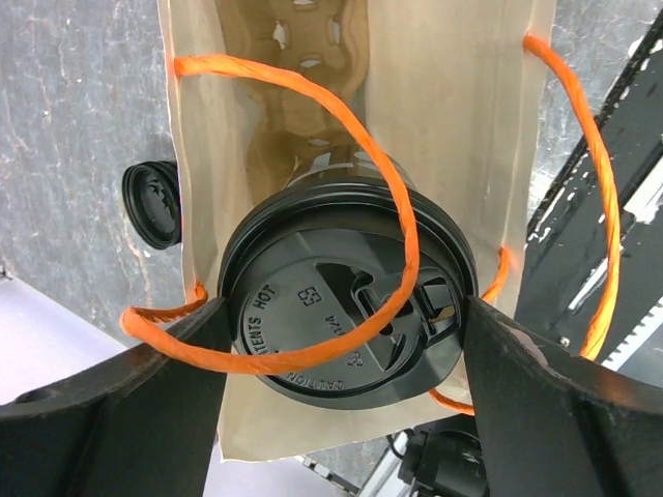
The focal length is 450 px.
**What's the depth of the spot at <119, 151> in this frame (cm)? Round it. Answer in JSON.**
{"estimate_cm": 54}

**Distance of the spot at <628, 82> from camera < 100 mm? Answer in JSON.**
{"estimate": false}

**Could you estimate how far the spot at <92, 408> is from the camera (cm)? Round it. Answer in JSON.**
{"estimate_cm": 7}

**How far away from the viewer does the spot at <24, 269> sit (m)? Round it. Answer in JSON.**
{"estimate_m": 0.72}

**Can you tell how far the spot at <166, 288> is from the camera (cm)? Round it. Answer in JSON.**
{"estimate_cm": 60}

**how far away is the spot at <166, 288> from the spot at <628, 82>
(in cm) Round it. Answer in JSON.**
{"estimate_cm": 54}

